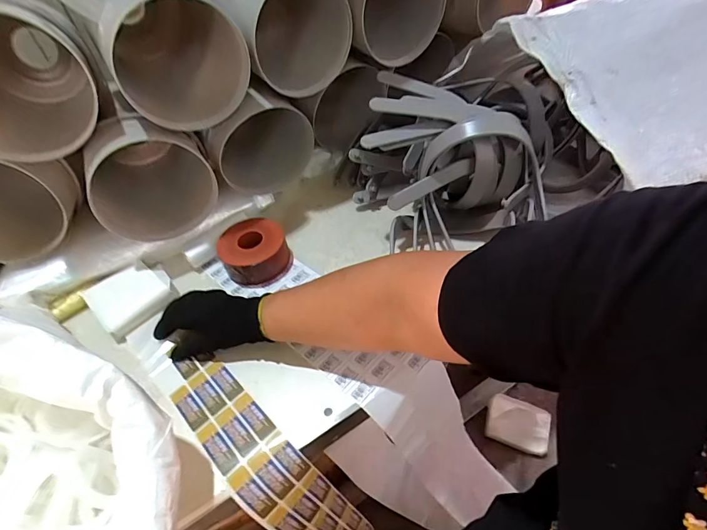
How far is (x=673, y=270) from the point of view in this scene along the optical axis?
0.534ft

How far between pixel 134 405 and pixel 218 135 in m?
0.401

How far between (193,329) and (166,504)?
8.29 inches

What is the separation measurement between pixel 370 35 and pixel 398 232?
43.2cm

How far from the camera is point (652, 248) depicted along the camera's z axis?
17.3 cm

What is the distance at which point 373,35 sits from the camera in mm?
760

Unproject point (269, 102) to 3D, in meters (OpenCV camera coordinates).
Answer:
(-0.124, -0.242, 0.581)

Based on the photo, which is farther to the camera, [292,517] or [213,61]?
[213,61]

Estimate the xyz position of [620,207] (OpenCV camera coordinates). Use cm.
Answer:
(13.6, -2.9, 19.9)

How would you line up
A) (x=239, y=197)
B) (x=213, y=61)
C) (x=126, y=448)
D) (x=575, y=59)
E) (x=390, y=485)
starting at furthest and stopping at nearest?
(x=390, y=485) → (x=239, y=197) → (x=213, y=61) → (x=575, y=59) → (x=126, y=448)

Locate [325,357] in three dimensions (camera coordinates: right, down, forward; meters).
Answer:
(-0.035, 0.115, 0.483)

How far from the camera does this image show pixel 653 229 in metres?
0.178

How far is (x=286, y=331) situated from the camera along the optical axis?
442mm

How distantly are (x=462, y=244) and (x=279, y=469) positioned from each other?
0.398m

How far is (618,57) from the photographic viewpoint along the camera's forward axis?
18.72 inches

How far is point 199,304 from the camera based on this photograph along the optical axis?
0.514 metres

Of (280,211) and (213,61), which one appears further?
(280,211)

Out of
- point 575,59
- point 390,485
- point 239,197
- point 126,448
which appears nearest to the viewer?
point 126,448

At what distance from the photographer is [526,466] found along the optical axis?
0.794m

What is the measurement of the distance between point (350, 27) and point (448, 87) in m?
0.206

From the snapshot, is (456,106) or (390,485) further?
(390,485)

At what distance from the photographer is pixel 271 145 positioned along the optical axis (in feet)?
2.125

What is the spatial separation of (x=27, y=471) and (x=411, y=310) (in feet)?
1.203
